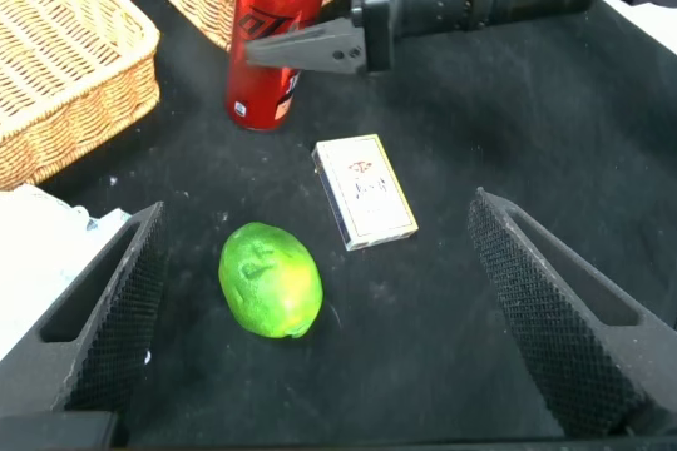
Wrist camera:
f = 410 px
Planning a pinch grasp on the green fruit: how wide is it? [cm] 6.6cm
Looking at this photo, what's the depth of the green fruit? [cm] 24.9cm
